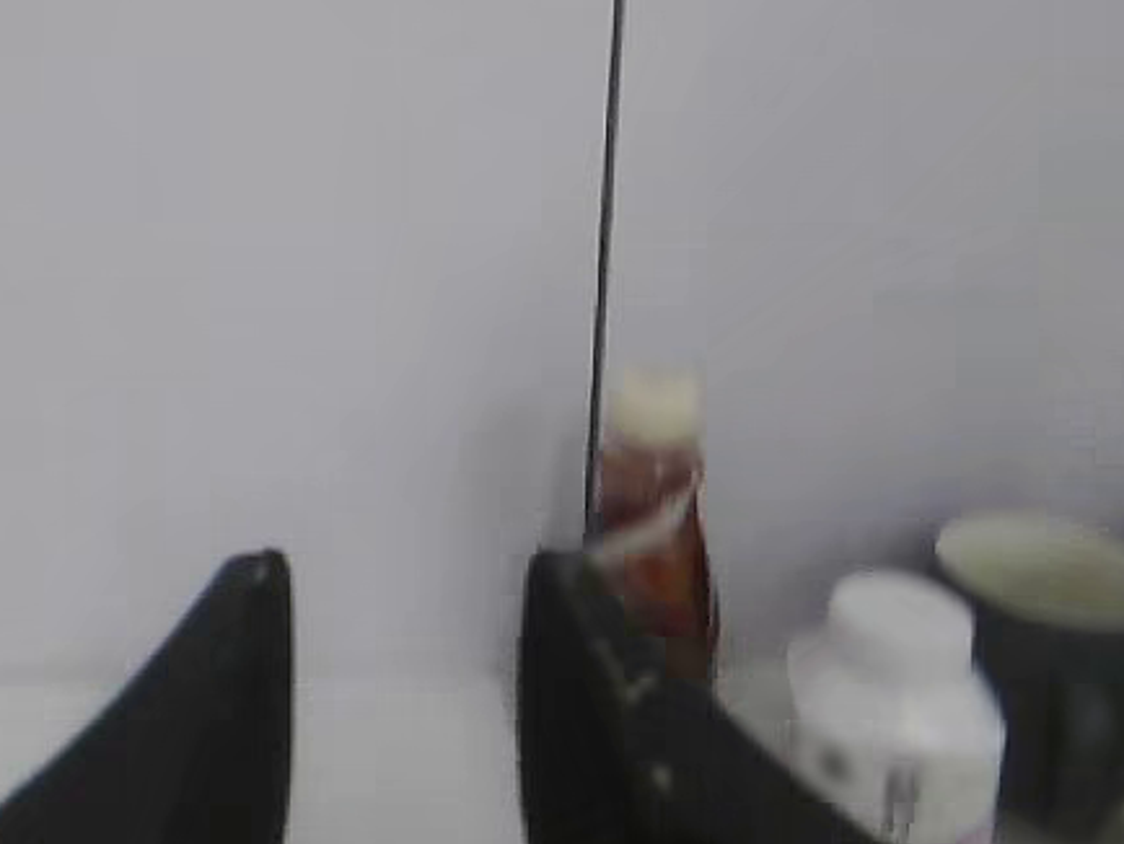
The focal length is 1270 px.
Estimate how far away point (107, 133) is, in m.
0.48
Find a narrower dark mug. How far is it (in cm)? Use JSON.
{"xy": [1076, 721], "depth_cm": 42.5}
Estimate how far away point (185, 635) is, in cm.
9.9
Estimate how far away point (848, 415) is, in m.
0.53
